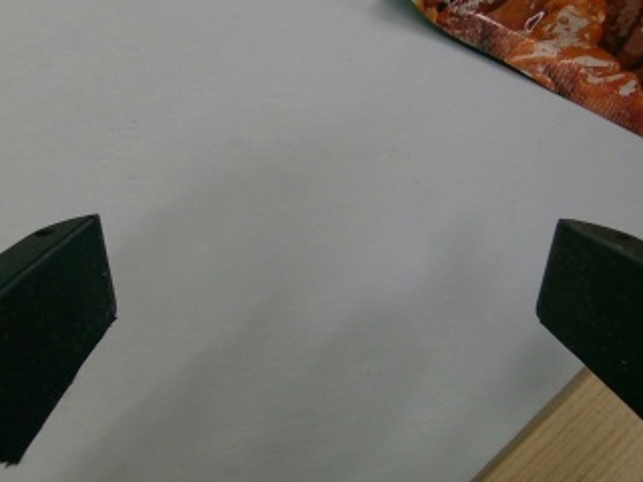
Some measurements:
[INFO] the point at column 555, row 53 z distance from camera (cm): 17.6
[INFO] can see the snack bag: Yes
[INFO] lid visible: No
